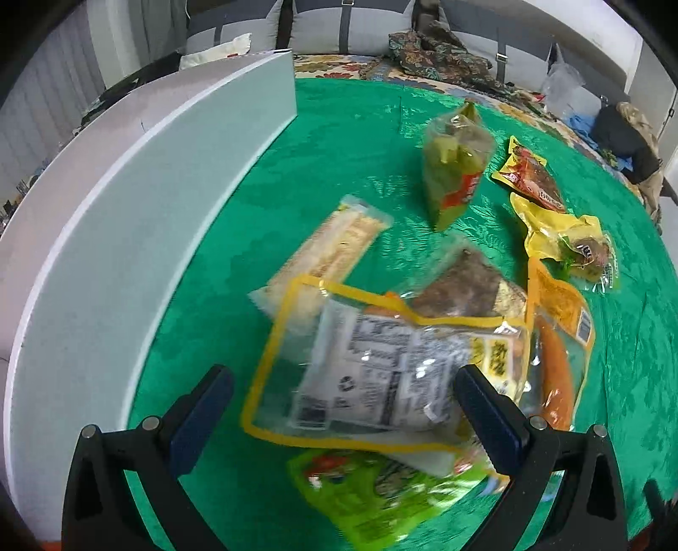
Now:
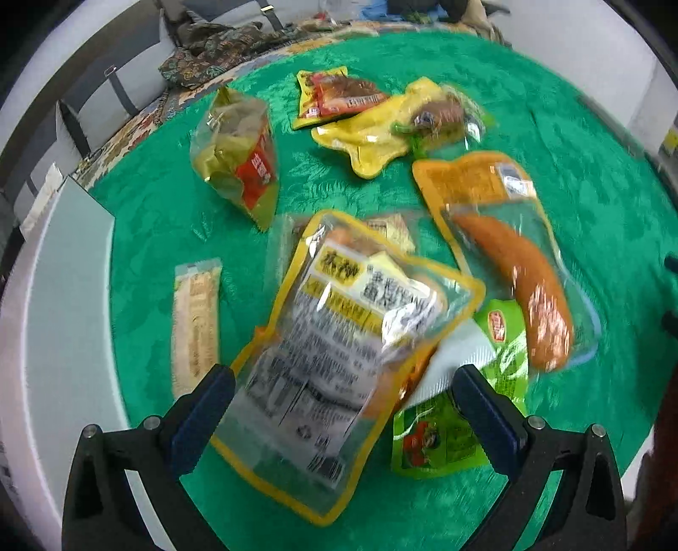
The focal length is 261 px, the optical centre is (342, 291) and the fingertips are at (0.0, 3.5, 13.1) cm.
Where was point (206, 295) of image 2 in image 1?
[365, 235]
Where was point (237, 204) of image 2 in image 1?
[433, 196]
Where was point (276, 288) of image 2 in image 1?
[423, 277]
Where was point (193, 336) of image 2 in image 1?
[331, 254]
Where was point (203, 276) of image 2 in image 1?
[372, 221]
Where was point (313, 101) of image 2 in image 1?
[516, 170]
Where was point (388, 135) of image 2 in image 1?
[556, 240]
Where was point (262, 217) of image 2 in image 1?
[443, 221]
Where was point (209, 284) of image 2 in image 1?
[372, 230]
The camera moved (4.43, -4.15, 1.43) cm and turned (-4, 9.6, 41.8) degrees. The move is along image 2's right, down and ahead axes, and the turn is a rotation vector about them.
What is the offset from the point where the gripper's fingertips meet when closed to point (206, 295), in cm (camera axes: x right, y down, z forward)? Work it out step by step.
Match in image 1: (365, 235)
Lens distortion: too large to triangulate
Depth by eye ≈ 15.3 cm
Right of the camera ≈ -8.8 cm
Down from the camera ≈ 0.3 cm
From the fingertips = (right, down, depth) - fingertips = (-8.8, 0.3, 15.3) - (0.0, 3.5, 13.1) = (-8.8, -3.2, 2.2) cm
Between the fingers? no
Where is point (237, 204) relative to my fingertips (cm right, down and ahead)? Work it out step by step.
Match in image 1: (433, 196)
Lens distortion: too large to triangulate
Depth by eye ≈ 16.1 cm
Right of the camera ≈ -7.1 cm
Down from the camera ≈ -5.9 cm
From the fingertips = (right, down, depth) - fingertips = (-7.1, -5.9, 16.1) - (0.0, 3.5, 13.1) = (-7.1, -9.4, 3.0) cm
Between the fingers? no
